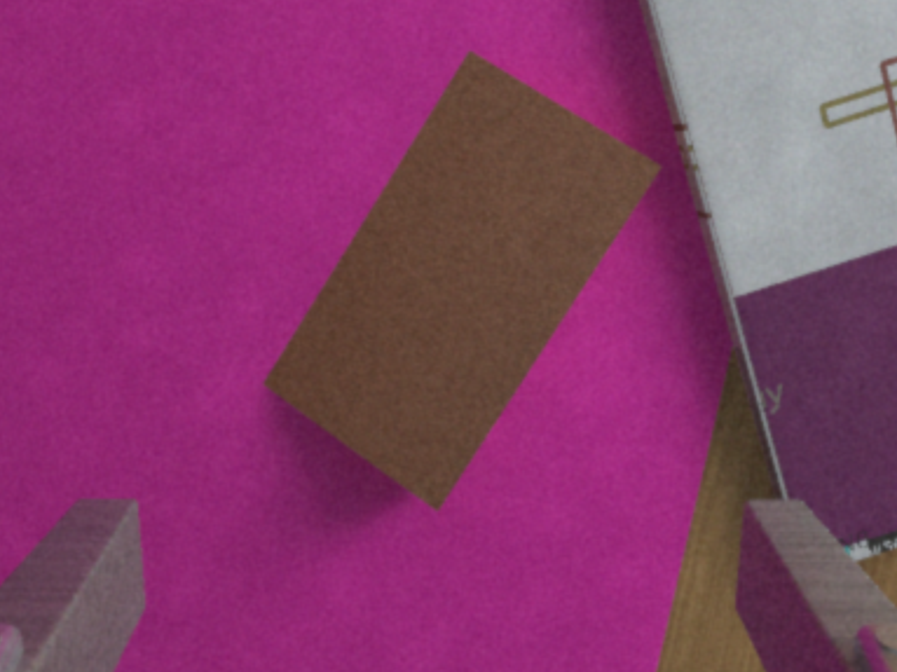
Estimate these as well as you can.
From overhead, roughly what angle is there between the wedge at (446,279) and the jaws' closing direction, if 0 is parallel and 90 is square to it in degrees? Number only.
58

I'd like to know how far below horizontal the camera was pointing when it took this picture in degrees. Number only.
78

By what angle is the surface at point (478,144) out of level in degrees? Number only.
21

